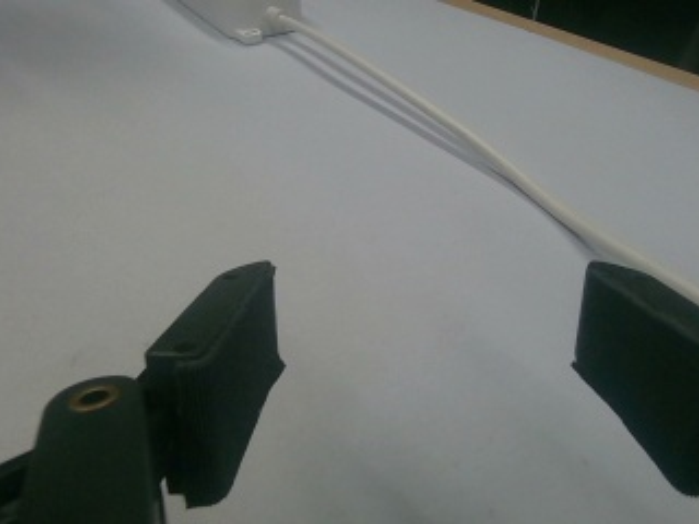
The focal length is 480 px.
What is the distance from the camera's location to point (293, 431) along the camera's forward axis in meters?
0.15

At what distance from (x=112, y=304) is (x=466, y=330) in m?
0.13

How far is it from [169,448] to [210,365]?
0.049ft

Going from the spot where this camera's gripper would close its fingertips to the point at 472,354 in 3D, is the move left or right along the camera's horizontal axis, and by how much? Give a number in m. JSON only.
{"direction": "right", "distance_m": 0.030}

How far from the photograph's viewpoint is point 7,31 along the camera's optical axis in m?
0.37

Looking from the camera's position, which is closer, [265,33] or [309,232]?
[309,232]

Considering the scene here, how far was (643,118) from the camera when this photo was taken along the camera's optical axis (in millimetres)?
318

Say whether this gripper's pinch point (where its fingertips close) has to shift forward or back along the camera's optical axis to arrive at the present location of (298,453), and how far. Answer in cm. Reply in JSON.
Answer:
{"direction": "forward", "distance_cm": 3.2}

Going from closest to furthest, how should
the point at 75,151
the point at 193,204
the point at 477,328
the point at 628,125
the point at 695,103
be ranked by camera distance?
the point at 477,328 < the point at 193,204 < the point at 75,151 < the point at 628,125 < the point at 695,103

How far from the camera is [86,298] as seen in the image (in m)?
0.18

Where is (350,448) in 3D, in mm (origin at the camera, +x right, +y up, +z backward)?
(0, -57, -145)

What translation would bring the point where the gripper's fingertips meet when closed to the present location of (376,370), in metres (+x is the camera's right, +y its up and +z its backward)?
(-0.005, -0.031, -0.054)

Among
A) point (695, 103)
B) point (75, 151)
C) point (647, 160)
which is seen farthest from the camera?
point (695, 103)

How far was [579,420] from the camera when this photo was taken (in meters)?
0.15

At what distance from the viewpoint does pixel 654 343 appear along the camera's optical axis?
7.8 centimetres

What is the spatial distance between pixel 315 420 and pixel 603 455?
92 mm

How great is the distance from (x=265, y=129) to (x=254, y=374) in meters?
0.22

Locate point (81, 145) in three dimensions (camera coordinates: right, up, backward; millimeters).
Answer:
(-143, 63, -260)

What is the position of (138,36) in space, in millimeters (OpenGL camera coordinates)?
(-163, 176, -375)

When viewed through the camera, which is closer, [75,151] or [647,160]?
[75,151]

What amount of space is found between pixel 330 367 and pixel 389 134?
6.54 inches

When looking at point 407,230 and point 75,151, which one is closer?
point 407,230

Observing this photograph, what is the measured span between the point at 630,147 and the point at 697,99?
124 millimetres

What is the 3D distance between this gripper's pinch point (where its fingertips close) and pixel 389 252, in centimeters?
9.8

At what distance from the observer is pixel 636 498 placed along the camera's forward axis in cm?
13.6

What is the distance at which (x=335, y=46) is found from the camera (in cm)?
33.1

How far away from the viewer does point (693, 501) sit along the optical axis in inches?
5.29
